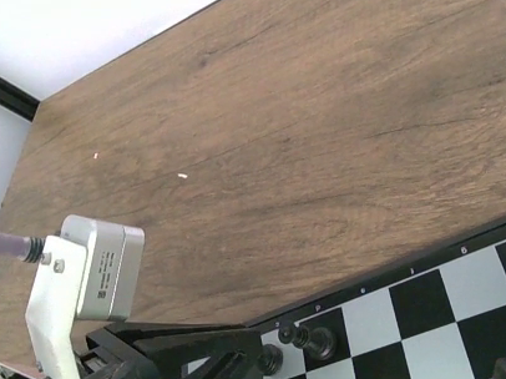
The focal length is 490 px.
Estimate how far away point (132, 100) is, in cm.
59.2
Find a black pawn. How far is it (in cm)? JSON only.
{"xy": [317, 342], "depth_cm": 27.8}
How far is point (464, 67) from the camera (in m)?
0.335
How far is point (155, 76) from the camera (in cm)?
58.5
